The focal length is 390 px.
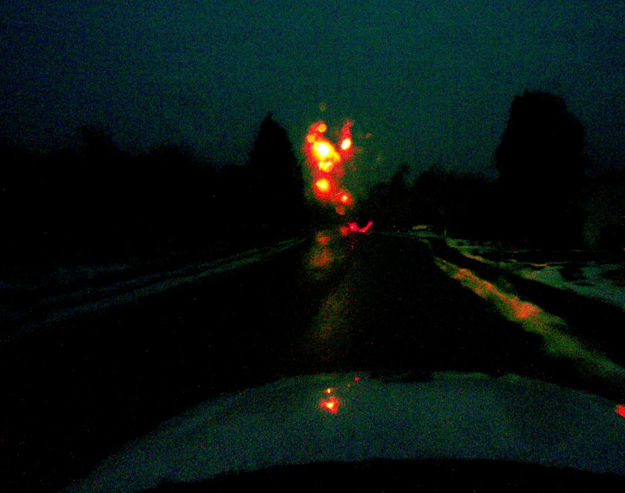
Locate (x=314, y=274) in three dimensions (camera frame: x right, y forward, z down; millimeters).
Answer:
(98, 12329, 840)

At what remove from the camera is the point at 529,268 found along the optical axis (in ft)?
35.0

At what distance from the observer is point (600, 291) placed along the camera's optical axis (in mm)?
6943

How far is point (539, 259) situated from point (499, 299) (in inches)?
267

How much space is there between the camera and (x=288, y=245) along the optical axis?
2501cm

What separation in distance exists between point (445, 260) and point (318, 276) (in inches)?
199

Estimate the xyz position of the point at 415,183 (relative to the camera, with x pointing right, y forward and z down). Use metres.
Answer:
(15.44, 57.37, -9.40)

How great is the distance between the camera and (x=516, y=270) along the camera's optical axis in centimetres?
1090

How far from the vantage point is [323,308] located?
24.2 feet

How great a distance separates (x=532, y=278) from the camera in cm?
955

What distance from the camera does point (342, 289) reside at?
30.8 feet

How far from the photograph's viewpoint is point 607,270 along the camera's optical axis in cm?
795

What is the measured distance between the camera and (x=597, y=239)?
46.2ft

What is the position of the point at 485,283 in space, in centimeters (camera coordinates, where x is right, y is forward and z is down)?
(384, 831, 85)
